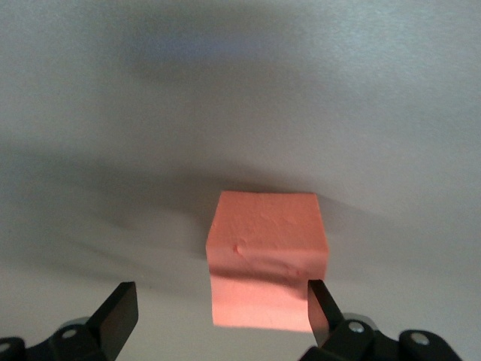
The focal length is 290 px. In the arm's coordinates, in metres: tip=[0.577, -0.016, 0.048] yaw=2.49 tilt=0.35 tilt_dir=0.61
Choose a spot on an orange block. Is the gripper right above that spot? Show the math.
Orange block: pixel (266, 246)
Where the gripper would land: (223, 287)
Offset right in the image ≈ 0.023 m
Offset up in the image ≈ 0.029 m
Image right, in the arm's axes = (cos(yaw), sin(yaw)) = (cos(2.49), sin(2.49)) = (-0.795, 0.606)
Image up, in the arm's axes = (-sin(yaw), cos(yaw)) = (-0.606, -0.795)
Move = offset right × image right + offset up × image up = 0.023 × (-0.795, 0.606) + 0.029 × (-0.606, -0.795) = (-0.036, -0.009) m
New position = tip + move = (0.577, -0.016) + (-0.036, -0.009) = (0.541, -0.025) m
Distance to move = √((-0.036)² + (-0.009)²) = 0.037 m
Lined up (within 0.02 m)? 0.037 ≥ 0.02, so no
